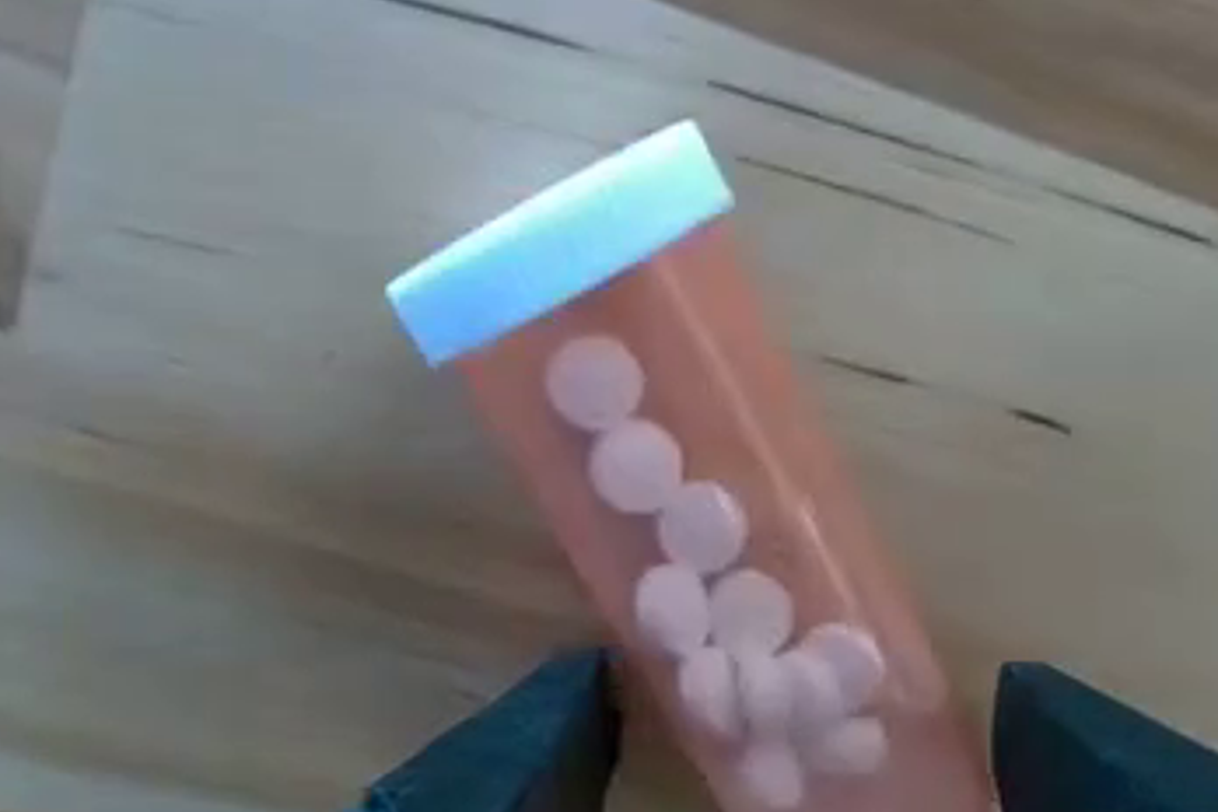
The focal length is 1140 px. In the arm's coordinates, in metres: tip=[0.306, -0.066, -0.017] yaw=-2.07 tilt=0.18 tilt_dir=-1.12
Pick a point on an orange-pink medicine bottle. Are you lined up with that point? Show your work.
Orange-pink medicine bottle: pixel (586, 309)
Going straight down, the gripper lands at: (818, 714)
Offset right in the image ≈ -0.022 m
Offset up in the image ≈ 0.040 m
Image right, in the arm's axes = (cos(yaw), sin(yaw)) = (cos(-2.07), sin(-2.07)) = (-0.479, -0.878)
Image up, in the arm's axes = (-sin(yaw), cos(yaw)) = (0.878, -0.479)
Move = offset right * image right + offset up * image up = -0.022 * (-0.479, -0.878) + 0.040 * (0.878, -0.479) = (0.046, 0.000) m
Target = tip + move = (0.306, -0.066) + (0.046, 0.000) = (0.352, -0.066) m
Length of the move = sqrt(0.046^2 + 0.000^2) = 0.046 m
Lined up (within 0.02 m)? 0.046 >= 0.02, so no
